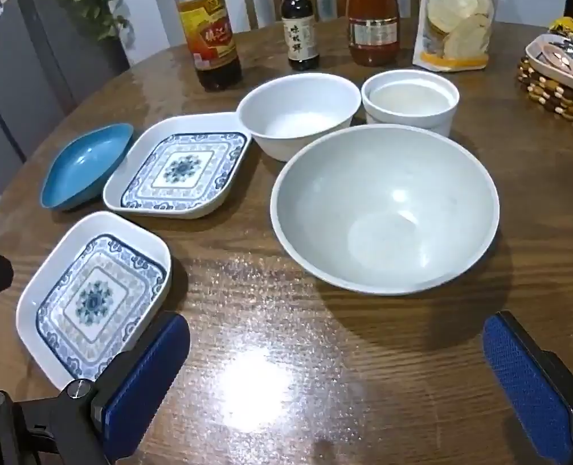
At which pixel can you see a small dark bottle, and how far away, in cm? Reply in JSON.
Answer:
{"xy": [297, 19], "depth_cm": 39.5}

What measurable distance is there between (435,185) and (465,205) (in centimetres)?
3.3

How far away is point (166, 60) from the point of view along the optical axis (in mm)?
608

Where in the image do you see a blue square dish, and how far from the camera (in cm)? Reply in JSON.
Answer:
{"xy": [87, 163], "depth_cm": 40.7}

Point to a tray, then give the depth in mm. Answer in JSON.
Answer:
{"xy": [571, 78], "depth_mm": 280}

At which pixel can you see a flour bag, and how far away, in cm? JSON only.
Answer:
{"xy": [460, 4], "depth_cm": 32.4}

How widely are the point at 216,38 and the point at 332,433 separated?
44.1 centimetres

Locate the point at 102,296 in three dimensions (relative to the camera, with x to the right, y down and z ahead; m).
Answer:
(-0.156, 0.055, 0.265)

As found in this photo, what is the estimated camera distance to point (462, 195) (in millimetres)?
218

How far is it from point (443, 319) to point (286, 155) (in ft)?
0.617

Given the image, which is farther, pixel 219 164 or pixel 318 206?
pixel 219 164

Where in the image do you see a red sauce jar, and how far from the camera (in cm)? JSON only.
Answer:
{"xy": [372, 1], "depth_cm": 35.9}

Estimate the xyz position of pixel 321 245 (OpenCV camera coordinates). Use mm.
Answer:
(24, 9, 239)

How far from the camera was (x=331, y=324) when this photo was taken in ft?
0.725

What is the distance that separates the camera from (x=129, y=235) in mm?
300

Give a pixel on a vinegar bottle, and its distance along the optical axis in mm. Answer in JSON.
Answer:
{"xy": [205, 11], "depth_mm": 366}

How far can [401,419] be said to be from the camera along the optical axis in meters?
0.173

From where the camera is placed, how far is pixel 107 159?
0.397 meters

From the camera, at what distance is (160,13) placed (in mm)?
1166

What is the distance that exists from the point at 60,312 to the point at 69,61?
1207mm

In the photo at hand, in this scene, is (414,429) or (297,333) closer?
(414,429)

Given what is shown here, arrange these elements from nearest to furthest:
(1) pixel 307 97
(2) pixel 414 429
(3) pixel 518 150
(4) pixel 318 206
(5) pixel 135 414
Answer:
(5) pixel 135 414, (2) pixel 414 429, (4) pixel 318 206, (3) pixel 518 150, (1) pixel 307 97

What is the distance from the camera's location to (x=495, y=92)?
0.355 metres
